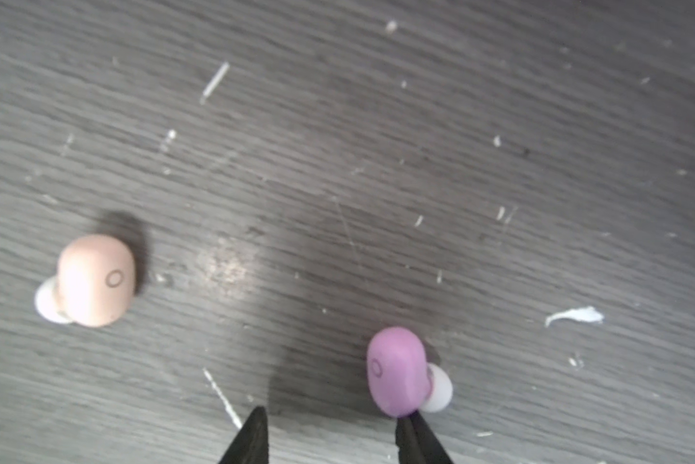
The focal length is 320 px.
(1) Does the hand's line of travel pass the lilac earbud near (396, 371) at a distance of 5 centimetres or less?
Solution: yes
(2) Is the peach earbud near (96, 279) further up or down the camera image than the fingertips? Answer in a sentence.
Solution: In the camera image, the peach earbud near (96, 279) appears further up.
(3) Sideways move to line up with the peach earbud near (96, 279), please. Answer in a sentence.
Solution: The sideways correction needed to align the end effector with the peach earbud near (96, 279) is 5.5 centimetres to the left.
